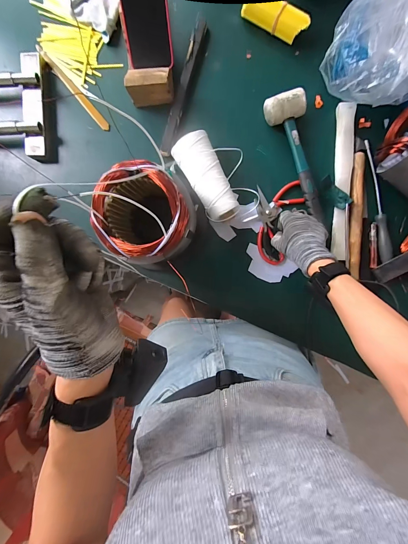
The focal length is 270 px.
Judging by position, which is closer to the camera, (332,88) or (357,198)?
(332,88)

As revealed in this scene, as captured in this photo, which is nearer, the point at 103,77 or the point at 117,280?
the point at 103,77

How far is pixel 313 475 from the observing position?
18.0 centimetres

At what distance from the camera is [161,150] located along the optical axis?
53.3 centimetres

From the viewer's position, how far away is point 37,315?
16.3 cm

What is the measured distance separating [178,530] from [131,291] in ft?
3.782

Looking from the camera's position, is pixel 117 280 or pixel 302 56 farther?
pixel 117 280

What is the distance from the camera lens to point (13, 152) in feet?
1.833

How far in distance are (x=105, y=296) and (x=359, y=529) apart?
0.221 m

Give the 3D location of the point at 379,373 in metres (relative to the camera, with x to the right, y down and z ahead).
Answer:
(0.211, 0.122, 0.324)

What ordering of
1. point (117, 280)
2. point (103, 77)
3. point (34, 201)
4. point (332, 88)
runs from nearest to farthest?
point (34, 201), point (332, 88), point (103, 77), point (117, 280)

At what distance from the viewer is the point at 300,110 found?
1.639 ft

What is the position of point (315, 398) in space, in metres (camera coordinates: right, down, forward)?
(0.142, 0.161, 0.343)

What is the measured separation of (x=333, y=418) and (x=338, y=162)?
0.452 m

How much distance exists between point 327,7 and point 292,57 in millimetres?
133

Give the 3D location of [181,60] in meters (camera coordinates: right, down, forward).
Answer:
(-0.047, -0.430, 0.547)

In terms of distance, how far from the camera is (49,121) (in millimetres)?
547

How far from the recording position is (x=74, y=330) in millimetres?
172

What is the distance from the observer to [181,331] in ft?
2.006

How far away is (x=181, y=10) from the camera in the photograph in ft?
1.748

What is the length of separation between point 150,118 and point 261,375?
0.543 metres

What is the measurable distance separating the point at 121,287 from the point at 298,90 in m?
1.055

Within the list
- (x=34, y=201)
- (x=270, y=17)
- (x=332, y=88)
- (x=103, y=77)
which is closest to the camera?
(x=34, y=201)
